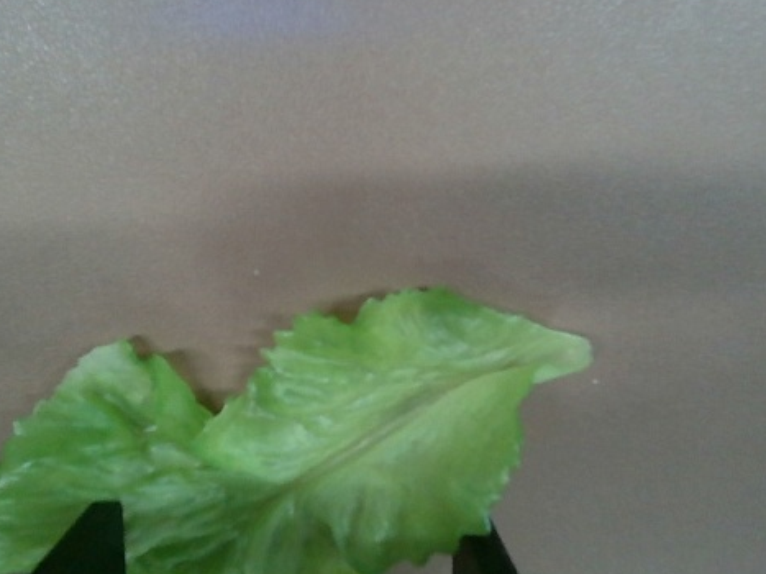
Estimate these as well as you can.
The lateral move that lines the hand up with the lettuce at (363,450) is 1.6 cm to the right.
